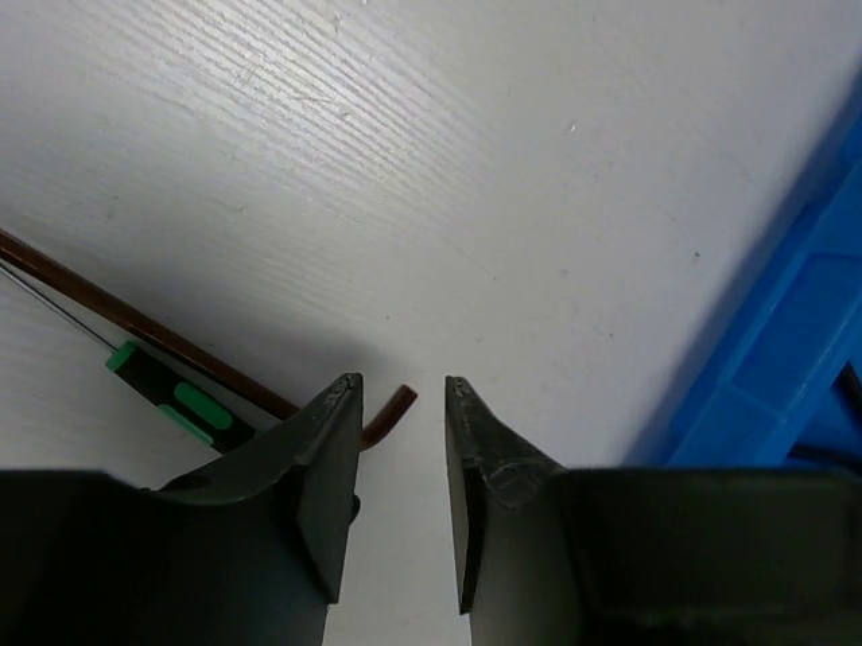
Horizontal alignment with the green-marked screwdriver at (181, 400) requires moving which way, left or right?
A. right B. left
B.
